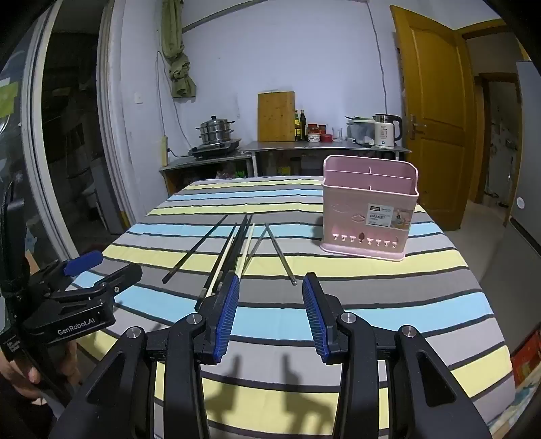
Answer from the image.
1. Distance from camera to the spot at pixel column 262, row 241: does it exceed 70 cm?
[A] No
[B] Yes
A
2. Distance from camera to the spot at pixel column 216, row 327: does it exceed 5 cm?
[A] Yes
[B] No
A
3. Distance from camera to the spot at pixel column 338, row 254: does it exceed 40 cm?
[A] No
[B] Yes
A
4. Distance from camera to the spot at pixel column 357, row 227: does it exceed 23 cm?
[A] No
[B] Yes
B
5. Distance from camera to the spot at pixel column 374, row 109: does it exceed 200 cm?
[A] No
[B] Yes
A
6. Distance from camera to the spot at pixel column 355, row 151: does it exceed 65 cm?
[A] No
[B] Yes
B
